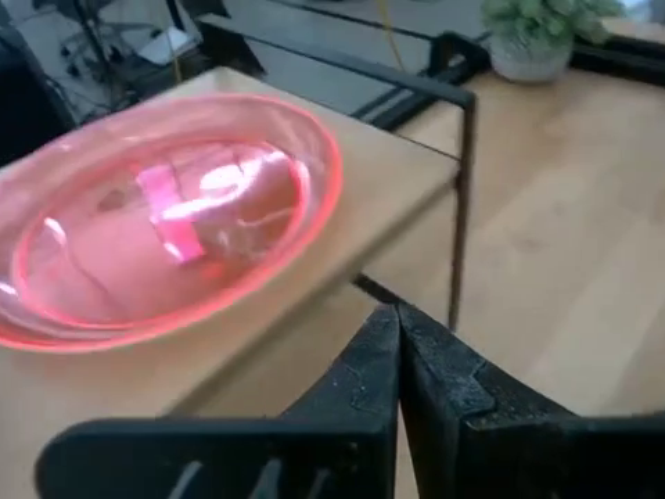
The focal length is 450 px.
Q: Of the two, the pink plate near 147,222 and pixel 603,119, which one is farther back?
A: Pixel 603,119 is the more distant one.
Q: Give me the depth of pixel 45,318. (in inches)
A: Roughly 6.1 inches.
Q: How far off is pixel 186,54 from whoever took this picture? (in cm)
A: Close to 265.2 centimeters.
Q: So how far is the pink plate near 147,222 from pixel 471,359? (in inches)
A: About 6.4 inches, straight-line.
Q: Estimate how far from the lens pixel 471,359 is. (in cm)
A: 7.4 centimeters from the camera.
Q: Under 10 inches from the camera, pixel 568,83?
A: no
